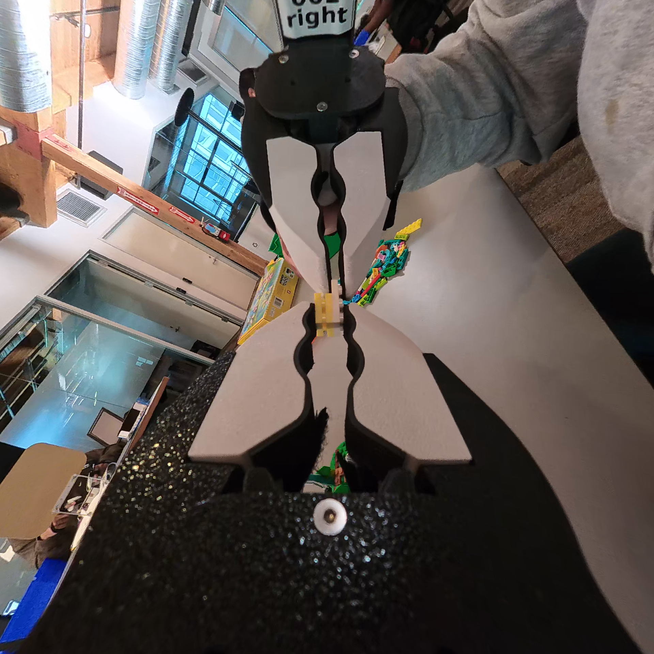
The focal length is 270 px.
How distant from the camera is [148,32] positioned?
3473mm

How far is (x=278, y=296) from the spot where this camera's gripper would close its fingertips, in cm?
60.9

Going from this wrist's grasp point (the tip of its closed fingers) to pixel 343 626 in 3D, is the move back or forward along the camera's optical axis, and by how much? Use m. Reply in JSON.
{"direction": "back", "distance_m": 0.105}

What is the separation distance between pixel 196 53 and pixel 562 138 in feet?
23.025

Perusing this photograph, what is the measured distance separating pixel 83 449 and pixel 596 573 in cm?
410.7

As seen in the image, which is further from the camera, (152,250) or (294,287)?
(152,250)

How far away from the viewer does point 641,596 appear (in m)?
0.126

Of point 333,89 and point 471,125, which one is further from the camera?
point 471,125

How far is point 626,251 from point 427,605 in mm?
421

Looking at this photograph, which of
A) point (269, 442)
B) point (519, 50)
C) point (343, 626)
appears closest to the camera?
point (343, 626)

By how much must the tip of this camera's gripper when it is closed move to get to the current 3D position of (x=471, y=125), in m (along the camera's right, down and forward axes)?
(0.120, -0.158, 0.085)

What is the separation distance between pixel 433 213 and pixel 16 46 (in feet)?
10.538

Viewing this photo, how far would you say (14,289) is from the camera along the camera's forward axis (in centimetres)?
316.7

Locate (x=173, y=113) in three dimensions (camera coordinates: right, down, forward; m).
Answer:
(-2.412, -3.341, 4.302)

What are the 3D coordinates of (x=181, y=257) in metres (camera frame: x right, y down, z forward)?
(-2.569, -1.223, 4.840)

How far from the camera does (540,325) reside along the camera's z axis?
21.3cm

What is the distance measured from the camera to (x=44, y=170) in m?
3.098

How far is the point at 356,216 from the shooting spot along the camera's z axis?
13.8cm

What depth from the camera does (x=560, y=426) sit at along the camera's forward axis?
176 millimetres

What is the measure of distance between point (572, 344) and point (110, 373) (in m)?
4.378

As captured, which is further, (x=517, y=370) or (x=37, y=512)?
(x=37, y=512)

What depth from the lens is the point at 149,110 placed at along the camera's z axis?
406.2 centimetres

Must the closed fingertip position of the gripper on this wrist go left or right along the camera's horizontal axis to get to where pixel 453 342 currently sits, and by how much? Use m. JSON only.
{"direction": "right", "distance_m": 0.124}

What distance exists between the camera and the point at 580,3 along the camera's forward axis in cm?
15.6

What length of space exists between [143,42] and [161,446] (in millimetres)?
5508

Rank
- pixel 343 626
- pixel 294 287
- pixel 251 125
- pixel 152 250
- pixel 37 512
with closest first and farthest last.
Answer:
pixel 343 626 < pixel 251 125 < pixel 294 287 < pixel 37 512 < pixel 152 250

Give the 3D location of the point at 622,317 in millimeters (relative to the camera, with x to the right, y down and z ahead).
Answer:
(305, -10, 283)
